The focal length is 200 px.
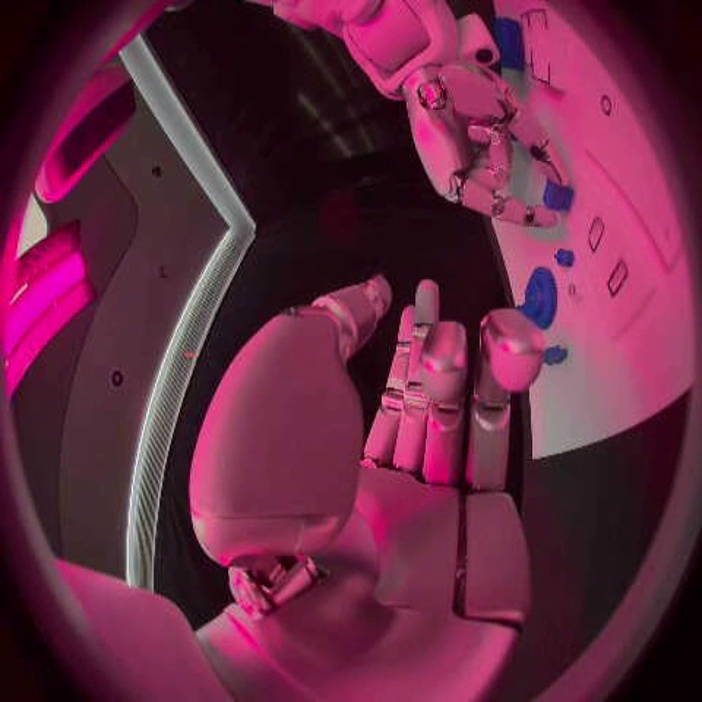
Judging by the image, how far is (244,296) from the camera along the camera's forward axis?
1114 millimetres

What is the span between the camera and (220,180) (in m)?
1.06

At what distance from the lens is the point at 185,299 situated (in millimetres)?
1019

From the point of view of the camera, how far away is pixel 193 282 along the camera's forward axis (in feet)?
3.48

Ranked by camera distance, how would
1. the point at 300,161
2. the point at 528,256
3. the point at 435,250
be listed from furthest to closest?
1. the point at 300,161
2. the point at 435,250
3. the point at 528,256

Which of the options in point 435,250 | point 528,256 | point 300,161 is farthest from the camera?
point 300,161

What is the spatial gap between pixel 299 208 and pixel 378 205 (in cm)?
61.3

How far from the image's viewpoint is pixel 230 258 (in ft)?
4.10

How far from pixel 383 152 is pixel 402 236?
0.47 m

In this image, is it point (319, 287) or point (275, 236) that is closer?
point (319, 287)

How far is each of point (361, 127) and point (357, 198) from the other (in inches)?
13.13

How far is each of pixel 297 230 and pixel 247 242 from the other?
1.761ft

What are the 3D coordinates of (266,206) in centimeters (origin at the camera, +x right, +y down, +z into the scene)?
(-66.0, -86.9, 126.0)

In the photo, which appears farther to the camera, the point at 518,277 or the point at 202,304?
the point at 202,304

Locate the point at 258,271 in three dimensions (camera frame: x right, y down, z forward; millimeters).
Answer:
(-619, -414, 1149)

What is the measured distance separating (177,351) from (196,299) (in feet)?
1.01

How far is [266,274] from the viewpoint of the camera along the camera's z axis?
109.9 cm

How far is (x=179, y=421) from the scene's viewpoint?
101.4cm

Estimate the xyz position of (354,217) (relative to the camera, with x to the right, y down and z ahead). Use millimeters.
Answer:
(-4, -584, 988)

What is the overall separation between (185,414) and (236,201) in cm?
129.2

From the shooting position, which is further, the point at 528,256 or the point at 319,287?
the point at 319,287

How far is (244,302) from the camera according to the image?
43.03 inches

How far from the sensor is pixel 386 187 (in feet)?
3.26
